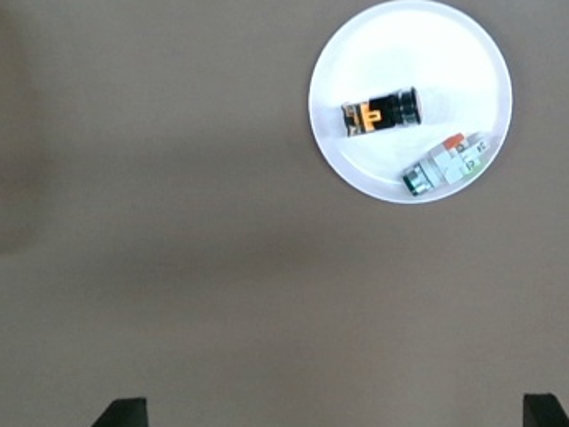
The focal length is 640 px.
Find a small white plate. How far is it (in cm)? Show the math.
Position in the image: (404, 43)
Edges: (309, 101), (510, 101)
Size in the image = 510 - 309 = 201 px
Actual size ≈ 18.4 cm
Depth = focal length × actual size / size in the image = 640 × 18.4 / 201 = 58.6 cm
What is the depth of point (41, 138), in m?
0.60
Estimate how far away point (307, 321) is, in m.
0.64
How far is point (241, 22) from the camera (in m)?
0.57
